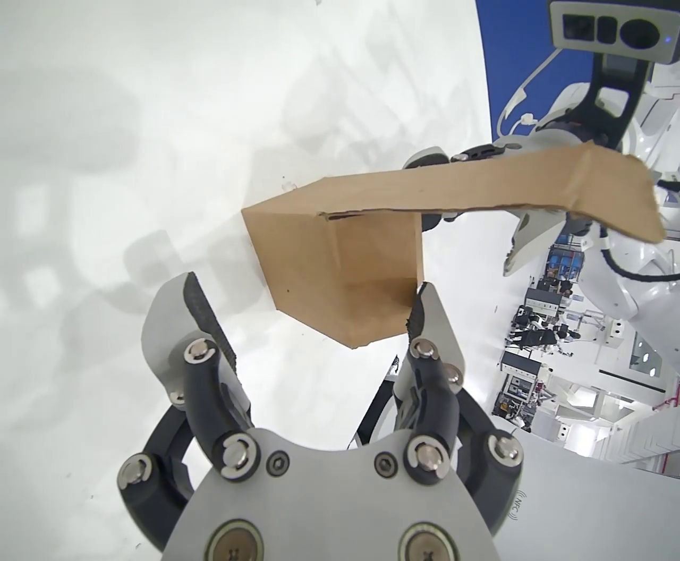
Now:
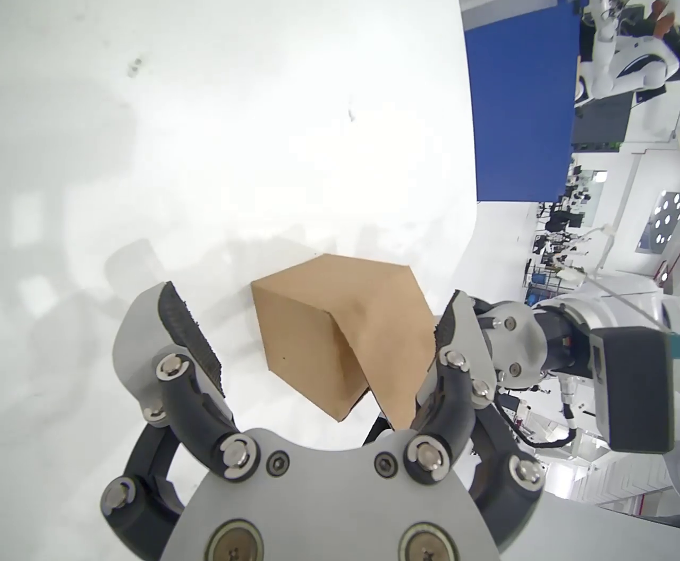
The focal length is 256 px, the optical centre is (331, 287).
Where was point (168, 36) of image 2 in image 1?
out of view
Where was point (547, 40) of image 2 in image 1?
out of view
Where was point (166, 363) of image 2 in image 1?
on the gripper
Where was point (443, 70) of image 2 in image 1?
out of view
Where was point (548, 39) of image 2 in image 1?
out of view
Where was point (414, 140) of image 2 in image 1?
[407, 43]
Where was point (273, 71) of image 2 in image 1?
out of view
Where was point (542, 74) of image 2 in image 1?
out of view
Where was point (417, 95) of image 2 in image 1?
out of view
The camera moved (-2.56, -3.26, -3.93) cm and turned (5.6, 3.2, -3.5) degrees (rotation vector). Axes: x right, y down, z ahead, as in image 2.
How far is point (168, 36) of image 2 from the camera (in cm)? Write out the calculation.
Match in image 1: out of view, so can't triangulate
Depth by eye ≈ 11.4 cm
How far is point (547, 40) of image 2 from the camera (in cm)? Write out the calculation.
Match in image 1: out of view, so can't triangulate
Depth by eye ≈ 58.4 cm
